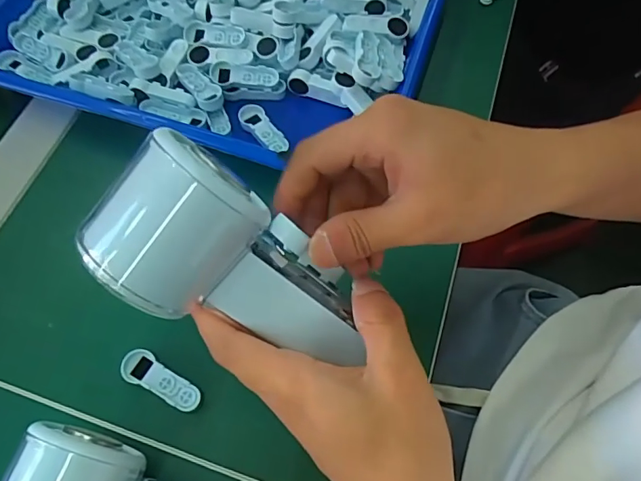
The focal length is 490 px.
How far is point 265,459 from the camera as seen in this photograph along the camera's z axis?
0.876 feet

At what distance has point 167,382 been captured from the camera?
279 millimetres

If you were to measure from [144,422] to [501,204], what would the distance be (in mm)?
223

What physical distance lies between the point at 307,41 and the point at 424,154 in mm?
219

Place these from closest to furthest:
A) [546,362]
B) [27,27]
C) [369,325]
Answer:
[369,325]
[546,362]
[27,27]

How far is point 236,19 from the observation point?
0.365 meters

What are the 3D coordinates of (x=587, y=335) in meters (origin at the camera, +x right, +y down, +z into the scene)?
(0.189, 0.068, 0.344)

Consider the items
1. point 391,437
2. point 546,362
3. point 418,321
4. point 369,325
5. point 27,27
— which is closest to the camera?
point 391,437

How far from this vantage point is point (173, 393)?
0.276m

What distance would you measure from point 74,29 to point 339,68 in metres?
0.206

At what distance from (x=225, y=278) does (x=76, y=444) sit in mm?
102

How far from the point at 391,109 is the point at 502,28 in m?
0.346

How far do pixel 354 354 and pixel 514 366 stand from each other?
177mm

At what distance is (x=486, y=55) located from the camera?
49.5 cm

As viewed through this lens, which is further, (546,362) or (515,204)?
(546,362)

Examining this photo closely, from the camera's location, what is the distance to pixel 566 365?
0.327 metres

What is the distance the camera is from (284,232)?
202mm

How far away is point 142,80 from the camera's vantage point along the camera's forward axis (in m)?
0.351

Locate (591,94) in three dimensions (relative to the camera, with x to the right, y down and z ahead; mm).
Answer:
(387, -208, 693)

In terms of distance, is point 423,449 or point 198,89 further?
point 198,89

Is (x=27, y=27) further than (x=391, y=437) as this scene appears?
Yes

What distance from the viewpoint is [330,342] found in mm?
220

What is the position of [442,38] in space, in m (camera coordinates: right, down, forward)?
(0.119, -0.197, 0.472)
